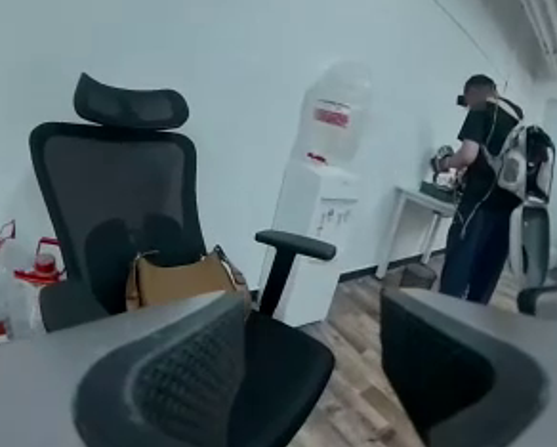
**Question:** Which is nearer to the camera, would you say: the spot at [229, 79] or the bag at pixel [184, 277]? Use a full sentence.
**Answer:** Of the spot at [229, 79] and the bag at pixel [184, 277], the camera is closer to the bag at pixel [184, 277].

